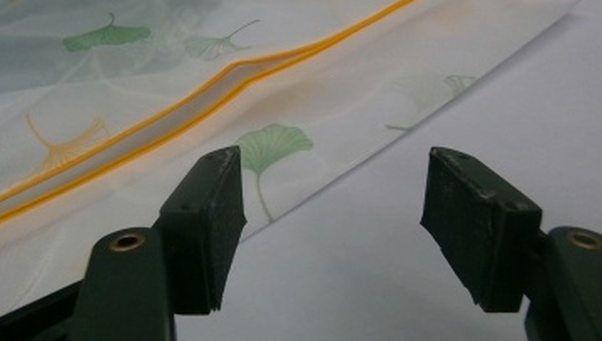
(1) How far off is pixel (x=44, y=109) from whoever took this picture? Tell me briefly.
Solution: Depth: 0.239 m.
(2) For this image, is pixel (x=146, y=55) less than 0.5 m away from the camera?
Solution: yes
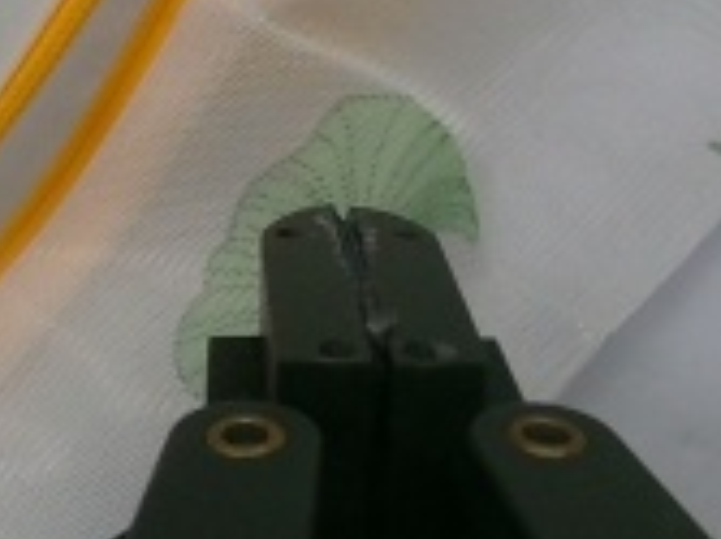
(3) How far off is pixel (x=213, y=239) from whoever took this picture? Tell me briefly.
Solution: Depth: 0.124 m.
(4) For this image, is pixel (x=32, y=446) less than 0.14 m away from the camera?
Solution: yes
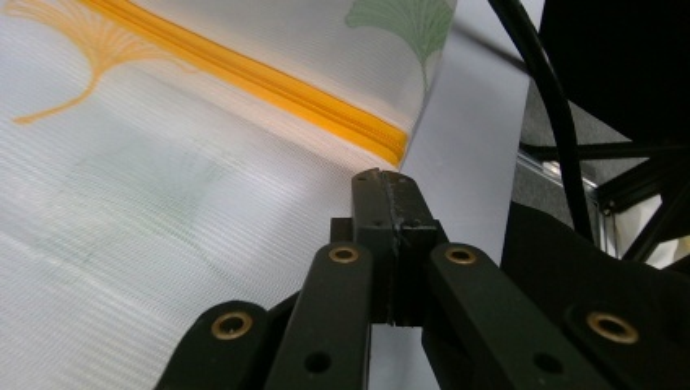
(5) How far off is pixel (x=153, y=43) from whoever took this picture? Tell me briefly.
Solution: Depth: 0.117 m.
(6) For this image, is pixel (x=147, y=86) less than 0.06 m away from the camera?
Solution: no
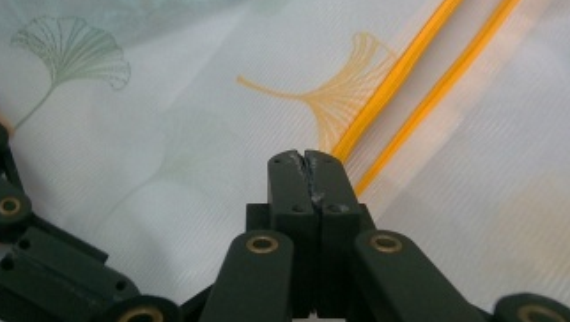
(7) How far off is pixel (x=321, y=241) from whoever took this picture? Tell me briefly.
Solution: Depth: 0.078 m.
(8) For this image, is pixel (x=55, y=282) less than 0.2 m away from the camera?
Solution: yes
